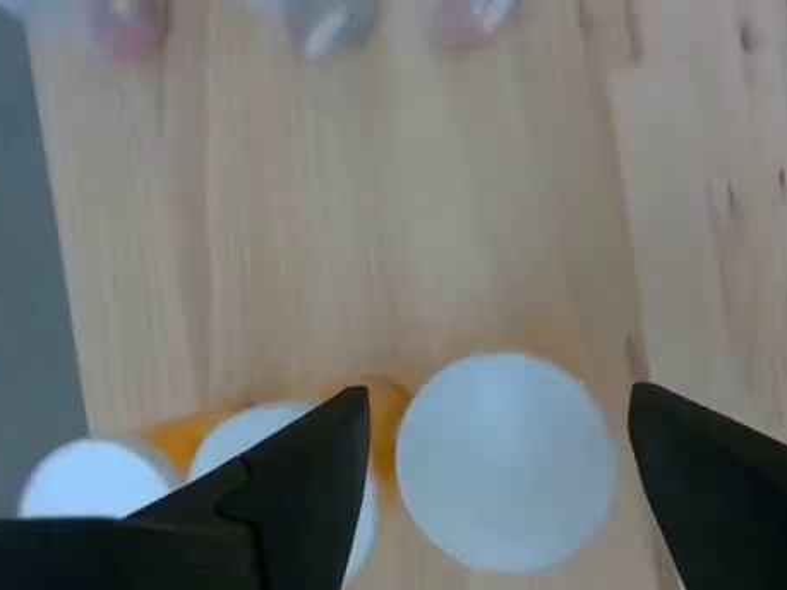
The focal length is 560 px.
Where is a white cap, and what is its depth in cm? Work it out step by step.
Location: (504, 446)
Edges: (396, 463), (616, 463)
Size in the image = 616 - 396 = 220 px
Physical size ≈ 4.4 cm
Distance from the camera = focal length * physical size / size in the image = 560 * 4.4 / 220 = 11.2 cm
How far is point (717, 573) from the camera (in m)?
0.08
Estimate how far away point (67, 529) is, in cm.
3.5
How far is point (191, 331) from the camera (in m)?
0.20
